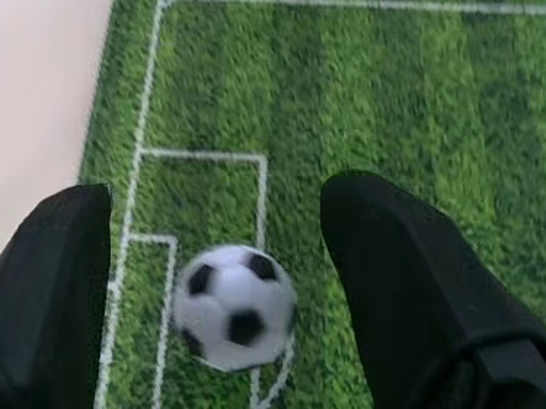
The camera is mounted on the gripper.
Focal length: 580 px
* **line length the surface at (92, 117) to the surface at (469, 86):** 0.094 metres
* **distance the surface at (462, 242) to the surface at (206, 393):** 0.066 metres
* **the surface at (92, 117) depth value:** 0.137 metres
* **depth of the surface at (206, 393):** 0.118 metres
* **distance from camera to the surface at (469, 86):** 0.148 metres
* **more distant of the surface at (484, 48) / the surface at (462, 242):** the surface at (484, 48)
* **depth of the surface at (388, 64):** 0.149 metres
* **the surface at (510, 131) camera distance:** 0.144 metres
